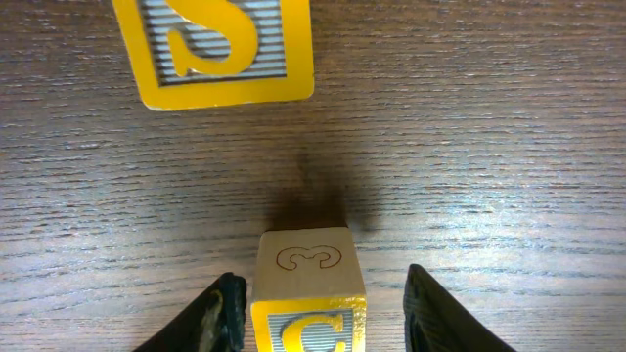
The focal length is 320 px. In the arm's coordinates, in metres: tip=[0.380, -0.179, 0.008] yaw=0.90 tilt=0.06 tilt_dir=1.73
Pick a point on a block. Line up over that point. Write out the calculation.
Block: pixel (309, 304)
Spot straight below the gripper: (310, 289)
Gap right in the picture ~ 0.000 m
Gap up in the picture ~ 0.006 m, after correcting for the viewing angle (in raw pixels, the point is below the landing spot)
Picture right, in the arm's axes = (cos(yaw), sin(yaw)) = (cos(0.90), sin(0.90)) = (0.622, 0.783)
Picture up, in the arm's axes = (-sin(yaw), cos(yaw)) = (-0.783, 0.622)
Move = gap right * picture right + gap up * picture up = 0.000 * (0.622, 0.783) + 0.006 * (-0.783, 0.622) = (-0.005, 0.004) m
Target = tip + move = (0.380, -0.179) + (-0.005, 0.004) = (0.375, -0.175) m
Length of the move = sqrt((-0.005)**2 + 0.004**2) = 0.006 m
Lined up before moving (within 0.02 m)? 0.006 < 0.02, so yes
